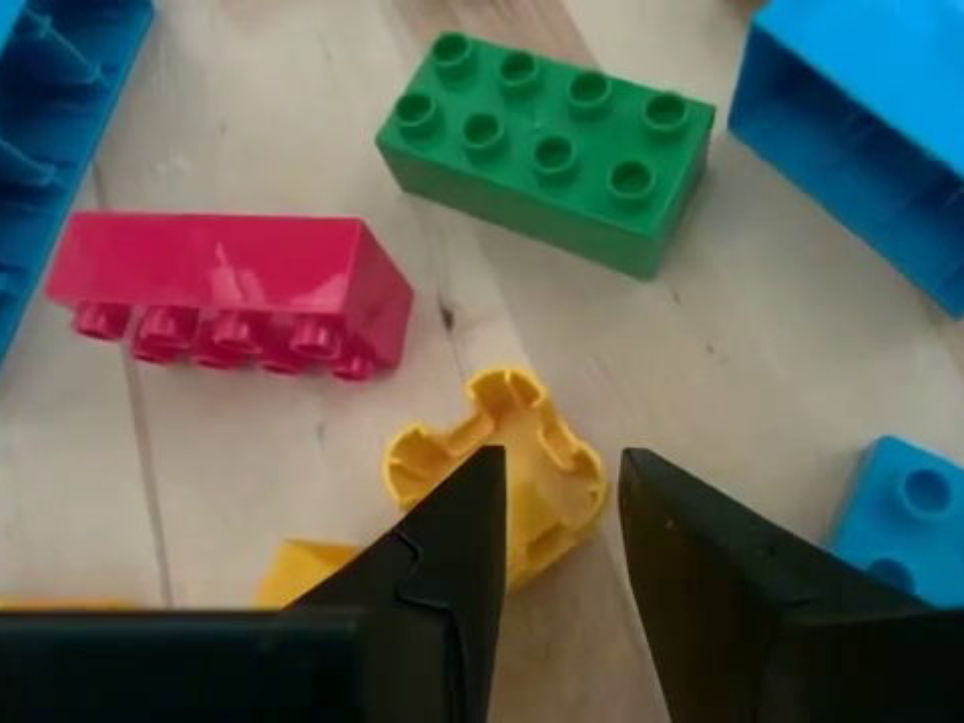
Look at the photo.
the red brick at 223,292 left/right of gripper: Left
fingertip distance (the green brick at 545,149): 0.067 m
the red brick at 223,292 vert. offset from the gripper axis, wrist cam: Up 0.027 m
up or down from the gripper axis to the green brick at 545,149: Up
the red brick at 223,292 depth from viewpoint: 0.123 m
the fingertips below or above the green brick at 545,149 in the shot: Below
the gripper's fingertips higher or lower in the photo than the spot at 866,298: Lower
